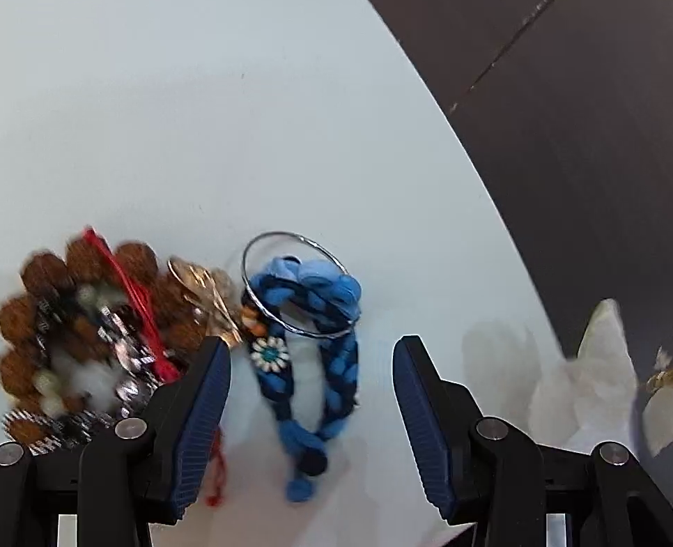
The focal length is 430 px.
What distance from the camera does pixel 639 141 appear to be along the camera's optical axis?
40.0cm

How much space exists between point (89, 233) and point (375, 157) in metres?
0.133

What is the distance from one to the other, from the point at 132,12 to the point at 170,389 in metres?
0.202

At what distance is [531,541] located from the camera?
0.052 meters

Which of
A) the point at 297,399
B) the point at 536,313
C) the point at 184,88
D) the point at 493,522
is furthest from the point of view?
the point at 536,313

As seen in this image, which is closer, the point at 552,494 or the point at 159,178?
the point at 552,494

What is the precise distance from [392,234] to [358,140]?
5.0 centimetres

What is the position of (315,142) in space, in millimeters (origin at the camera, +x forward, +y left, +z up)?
(193, 9, 61)

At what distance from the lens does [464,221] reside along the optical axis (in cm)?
20.8

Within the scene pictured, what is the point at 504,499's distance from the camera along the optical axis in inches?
2.40

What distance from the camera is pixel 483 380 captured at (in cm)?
18.5

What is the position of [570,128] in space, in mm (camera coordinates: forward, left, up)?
(478, -309, 181)

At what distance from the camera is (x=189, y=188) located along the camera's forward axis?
0.545ft

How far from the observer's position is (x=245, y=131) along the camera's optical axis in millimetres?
183

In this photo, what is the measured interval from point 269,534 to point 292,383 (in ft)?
0.196

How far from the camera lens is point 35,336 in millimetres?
113

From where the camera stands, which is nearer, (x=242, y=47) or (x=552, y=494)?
(x=552, y=494)

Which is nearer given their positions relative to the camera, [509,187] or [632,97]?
[632,97]

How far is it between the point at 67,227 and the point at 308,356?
0.108 metres

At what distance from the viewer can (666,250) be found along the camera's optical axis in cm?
41.6

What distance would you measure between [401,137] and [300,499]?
0.173 metres

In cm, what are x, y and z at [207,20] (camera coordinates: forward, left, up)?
(19.4, 6.8, 13.5)

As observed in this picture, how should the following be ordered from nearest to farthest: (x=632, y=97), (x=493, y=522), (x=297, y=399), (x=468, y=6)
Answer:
(x=493, y=522)
(x=297, y=399)
(x=632, y=97)
(x=468, y=6)
